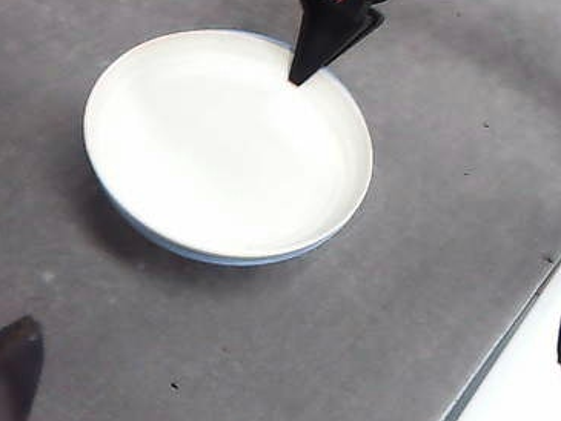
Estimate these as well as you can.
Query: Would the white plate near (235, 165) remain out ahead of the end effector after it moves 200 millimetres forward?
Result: yes
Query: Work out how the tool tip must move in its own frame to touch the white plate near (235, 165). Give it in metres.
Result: Go 0.054 metres to the left, 0.120 metres down and 0.407 metres forward.
